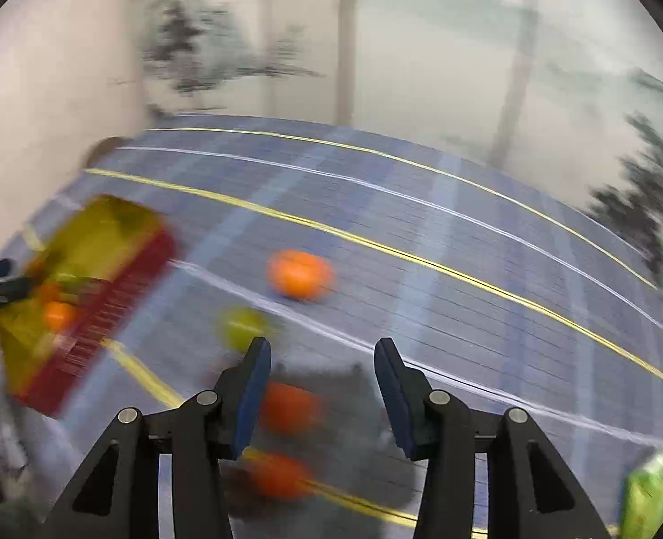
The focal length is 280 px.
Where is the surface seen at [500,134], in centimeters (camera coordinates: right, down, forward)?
(48.2, -38.2, 61.4)

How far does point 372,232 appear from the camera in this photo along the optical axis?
0.289 m

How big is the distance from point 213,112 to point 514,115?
4.419 feet

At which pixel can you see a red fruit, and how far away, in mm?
(289, 407), 145 mm

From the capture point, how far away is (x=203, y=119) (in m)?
0.578

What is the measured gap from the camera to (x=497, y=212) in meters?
0.337

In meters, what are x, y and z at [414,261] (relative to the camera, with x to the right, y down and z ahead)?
(0.081, -0.008, 0.263)

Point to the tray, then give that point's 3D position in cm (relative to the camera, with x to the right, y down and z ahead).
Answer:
[93, 247], at (-30.8, -3.0, 26.1)

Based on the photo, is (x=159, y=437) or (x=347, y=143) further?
(x=347, y=143)

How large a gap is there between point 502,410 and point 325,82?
96.0 cm

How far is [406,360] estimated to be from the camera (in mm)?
195

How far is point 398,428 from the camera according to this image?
75 millimetres

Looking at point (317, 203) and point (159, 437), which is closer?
point (159, 437)

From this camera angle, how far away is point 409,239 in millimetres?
285

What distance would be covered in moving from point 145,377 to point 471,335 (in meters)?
0.270

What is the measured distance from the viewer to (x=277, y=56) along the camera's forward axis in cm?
84.1

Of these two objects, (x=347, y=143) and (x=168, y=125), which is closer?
(x=347, y=143)

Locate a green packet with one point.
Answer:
[652, 486]

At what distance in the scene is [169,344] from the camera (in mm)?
191

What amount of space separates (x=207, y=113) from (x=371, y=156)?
124.9 centimetres
